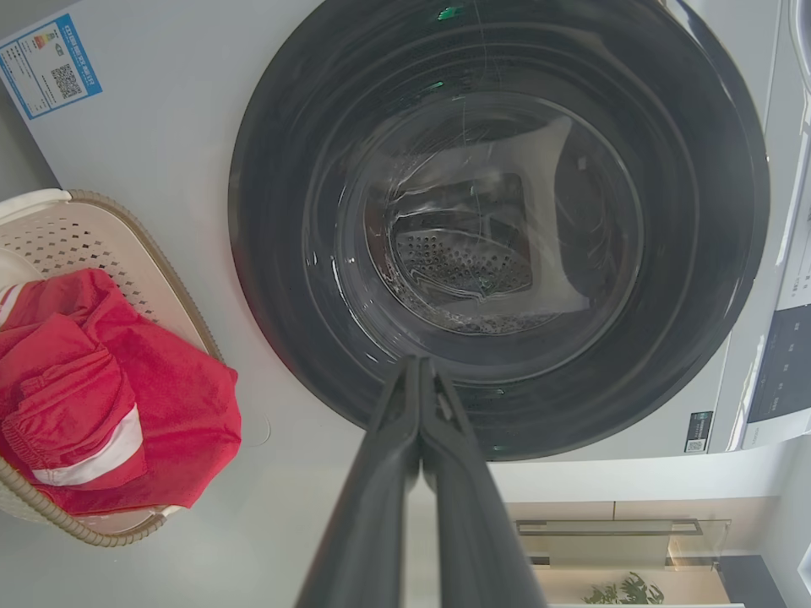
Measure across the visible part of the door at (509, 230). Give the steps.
Actual size ≈ 40.9 cm
Endpoints: (230, 230), (765, 230)
Apparent size = 765 - 230 = 535 px
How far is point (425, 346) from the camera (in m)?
0.45
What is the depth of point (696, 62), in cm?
25.8
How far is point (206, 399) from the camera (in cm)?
41.0
